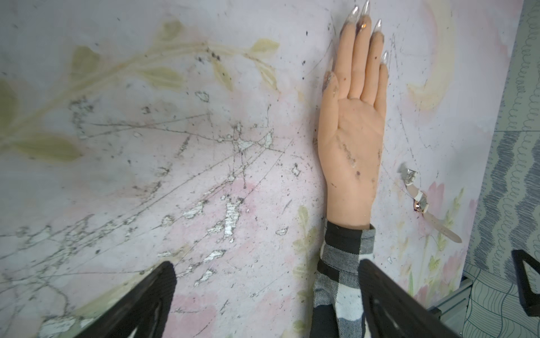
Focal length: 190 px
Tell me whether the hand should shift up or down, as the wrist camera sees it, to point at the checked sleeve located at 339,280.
Down.
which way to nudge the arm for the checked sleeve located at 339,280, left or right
Right.
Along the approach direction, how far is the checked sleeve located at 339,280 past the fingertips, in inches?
2.4 in.
